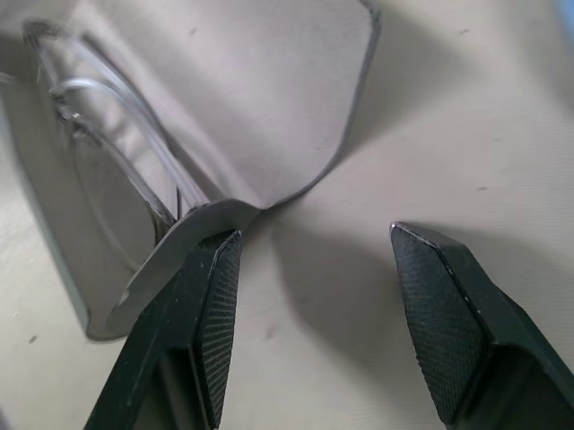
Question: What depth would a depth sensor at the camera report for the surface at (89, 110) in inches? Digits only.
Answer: 5.7

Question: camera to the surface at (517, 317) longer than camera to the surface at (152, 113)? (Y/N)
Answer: N

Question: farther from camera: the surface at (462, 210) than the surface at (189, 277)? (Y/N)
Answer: Y

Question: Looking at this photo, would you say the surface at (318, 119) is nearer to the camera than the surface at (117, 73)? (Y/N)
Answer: Y

